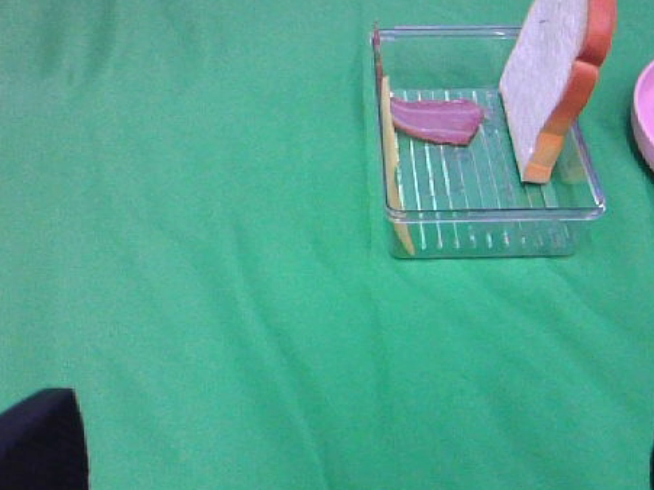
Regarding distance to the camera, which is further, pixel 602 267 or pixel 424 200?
pixel 424 200

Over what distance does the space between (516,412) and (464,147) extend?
0.214m

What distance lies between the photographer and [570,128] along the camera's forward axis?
46.4 centimetres

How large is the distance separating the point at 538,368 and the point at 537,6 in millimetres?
255

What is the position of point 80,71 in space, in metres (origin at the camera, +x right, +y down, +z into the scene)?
(-0.194, -0.137, 0.582)

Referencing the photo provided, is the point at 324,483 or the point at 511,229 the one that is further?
the point at 511,229

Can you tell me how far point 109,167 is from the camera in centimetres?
51.2

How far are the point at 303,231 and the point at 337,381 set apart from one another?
114 mm

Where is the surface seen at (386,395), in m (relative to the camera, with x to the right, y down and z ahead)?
(0.033, 0.083, 0.393)

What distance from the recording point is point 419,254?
17.70 inches

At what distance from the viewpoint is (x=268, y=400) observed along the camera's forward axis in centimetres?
39.2

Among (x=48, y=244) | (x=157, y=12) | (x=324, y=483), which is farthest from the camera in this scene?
(x=157, y=12)

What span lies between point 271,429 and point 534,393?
145 millimetres

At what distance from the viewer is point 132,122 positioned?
54.3 centimetres

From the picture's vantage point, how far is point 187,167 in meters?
0.512

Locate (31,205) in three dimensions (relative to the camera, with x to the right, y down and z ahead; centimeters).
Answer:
(-19.5, -2.6, 48.9)

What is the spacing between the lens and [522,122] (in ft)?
1.636

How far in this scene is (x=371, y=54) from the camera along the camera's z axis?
54.2cm

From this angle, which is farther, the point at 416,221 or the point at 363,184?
the point at 363,184

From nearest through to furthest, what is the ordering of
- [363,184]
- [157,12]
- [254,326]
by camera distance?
[254,326] → [363,184] → [157,12]

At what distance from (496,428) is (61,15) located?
50.2cm

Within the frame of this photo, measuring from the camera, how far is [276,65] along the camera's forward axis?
58.7cm

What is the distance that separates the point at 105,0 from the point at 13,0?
7.8 centimetres
